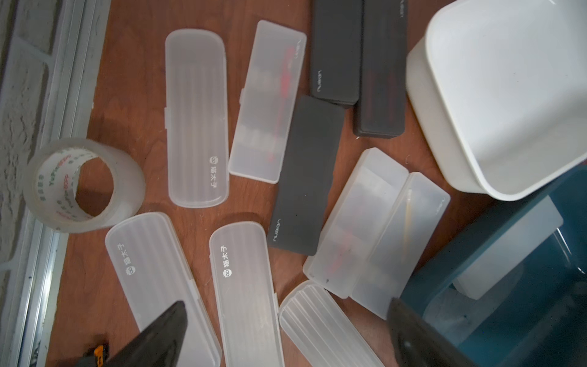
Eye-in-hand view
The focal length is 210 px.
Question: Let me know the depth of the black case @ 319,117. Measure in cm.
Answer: It's roughly 28.1 cm from the lens.

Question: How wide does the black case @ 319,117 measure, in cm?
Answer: Around 7.1 cm, I'd say.

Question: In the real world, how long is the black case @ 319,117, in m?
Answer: 0.195 m end to end.

